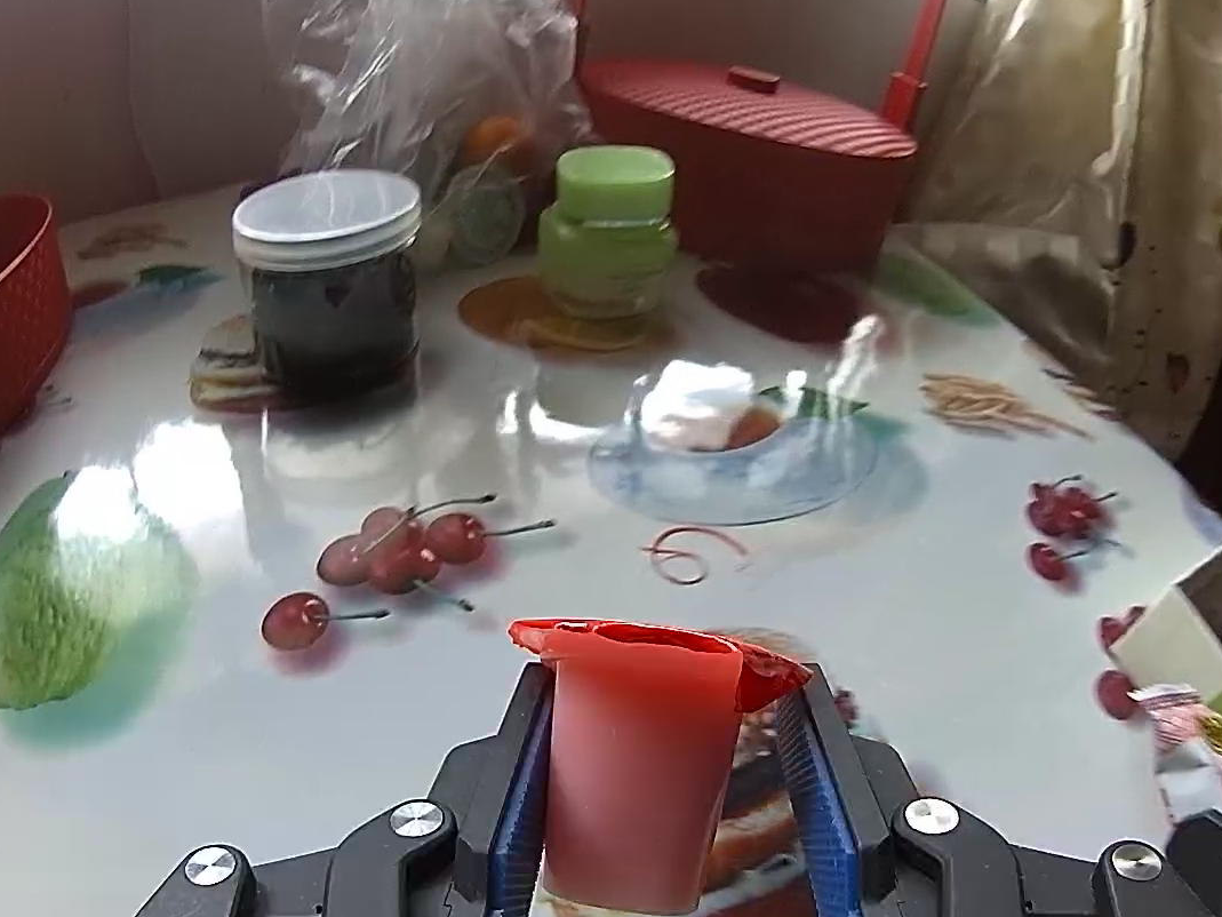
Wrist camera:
From the red lid at <742, 102>, in which camera directions and by how much does the tall handle at <908, 86> lie? Left/right, up/down, forward/back please.
1) right by 0.121 m / down by 0.058 m / forward by 0.048 m
2) left by 0.121 m / up by 0.058 m / forward by 0.048 m
3) right by 0.121 m / up by 0.058 m / forward by 0.048 m
4) left by 0.121 m / down by 0.058 m / forward by 0.048 m
3
Across the image, toward the tall handle, which way does the green jar need to go? Left or right?
1) right
2) left
1
I need the tall handle at the white lid at <317, 221>. Do I move it left or right in the picture?
1) left
2) right
1
Take the tall handle as the reference point: in the frame, is the green jar up or down from it?
1) up
2) down
2
What depth direction, closer to the camera or farther from it, takes the tall handle to the white lid at <317, 221>?
1) farther
2) closer
2
Would you say the tall handle is closer to the viewer than the green jar, or farther from the viewer?
1) closer
2) farther
2
